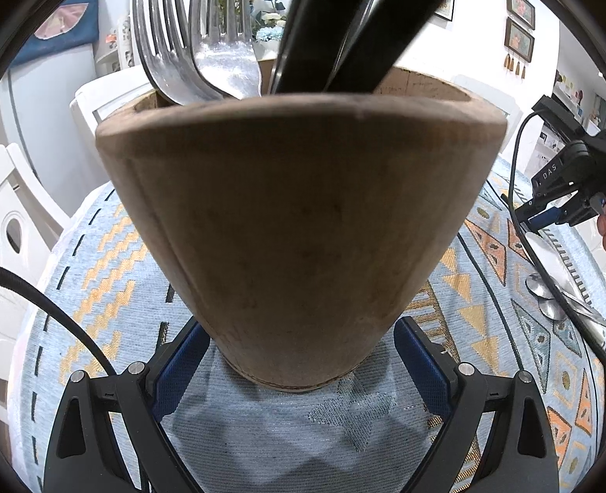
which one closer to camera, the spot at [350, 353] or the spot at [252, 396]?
When the spot at [350, 353] and the spot at [252, 396] are compared by distance to the camera, the closer is the spot at [350, 353].
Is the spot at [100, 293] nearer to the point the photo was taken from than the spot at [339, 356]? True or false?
false
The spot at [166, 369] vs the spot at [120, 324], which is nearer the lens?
Between the spot at [166, 369] and the spot at [120, 324], the one that comes first in depth is the spot at [166, 369].
